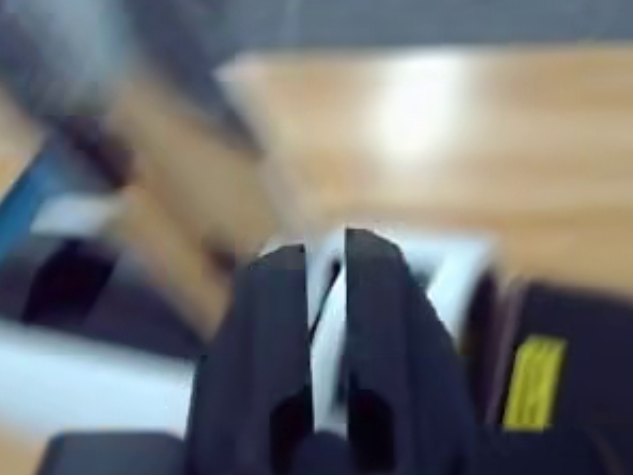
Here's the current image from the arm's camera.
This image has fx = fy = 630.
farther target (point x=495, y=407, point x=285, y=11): point x=285, y=11
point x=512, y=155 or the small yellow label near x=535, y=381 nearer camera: small yellow label near x=535, y=381
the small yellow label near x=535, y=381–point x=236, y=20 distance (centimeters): 210.7
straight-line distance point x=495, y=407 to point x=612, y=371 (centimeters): 3.9
